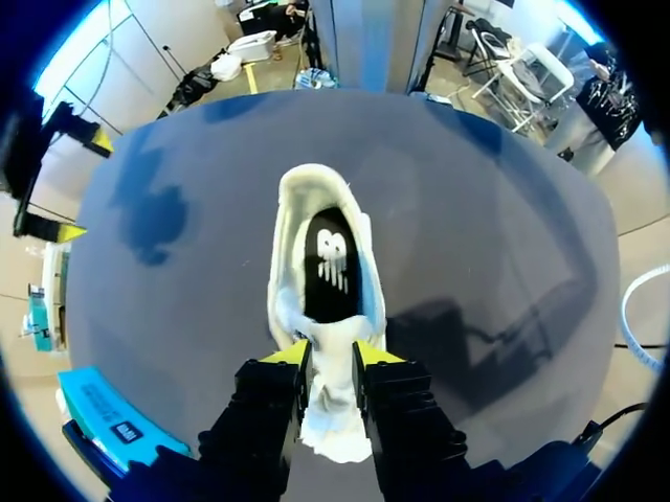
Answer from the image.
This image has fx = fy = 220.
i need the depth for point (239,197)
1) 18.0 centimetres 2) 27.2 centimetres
2
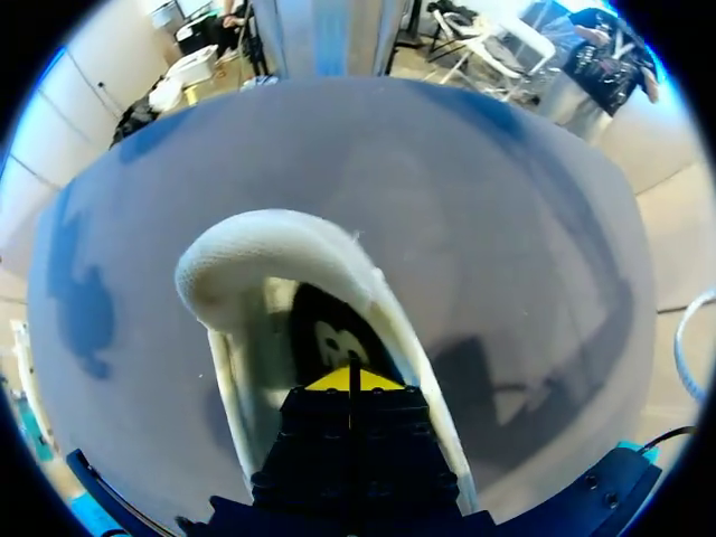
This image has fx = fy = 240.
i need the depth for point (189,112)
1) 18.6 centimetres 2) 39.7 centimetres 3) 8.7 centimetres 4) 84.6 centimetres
1
